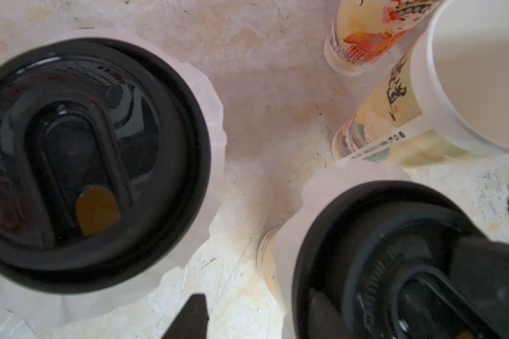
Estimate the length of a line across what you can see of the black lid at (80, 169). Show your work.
Physical span ≈ 7.9 cm
Endpoints: (38, 48), (120, 281)
Apparent span = √((120 − 38)² + (281 − 48)²) = 247 px
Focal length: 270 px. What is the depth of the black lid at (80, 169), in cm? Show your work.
Distance from the camera = focal length × physical span ÷ apparent span = 270 × 7.9 ÷ 247 = 8.6 cm
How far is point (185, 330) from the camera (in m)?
0.08
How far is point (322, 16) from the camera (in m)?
0.33
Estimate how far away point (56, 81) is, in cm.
9.0
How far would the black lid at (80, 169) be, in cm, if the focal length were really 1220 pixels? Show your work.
Distance from the camera = focal length × physical span ÷ apparent span = 1220 × 7.9 ÷ 247 = 39.0 cm
